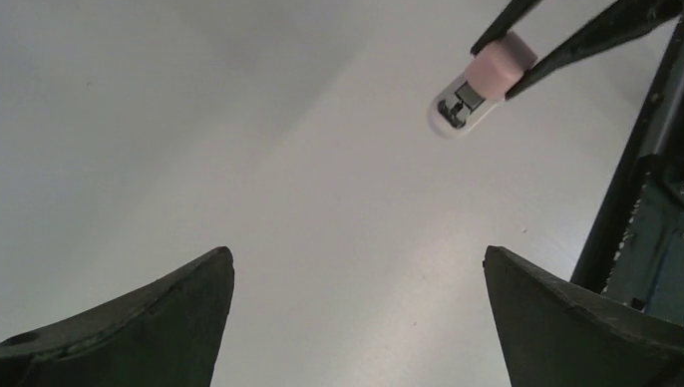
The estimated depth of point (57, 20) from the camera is 29.1 cm.
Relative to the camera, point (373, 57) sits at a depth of 37.1 cm.
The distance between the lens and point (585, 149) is 44.4 cm.
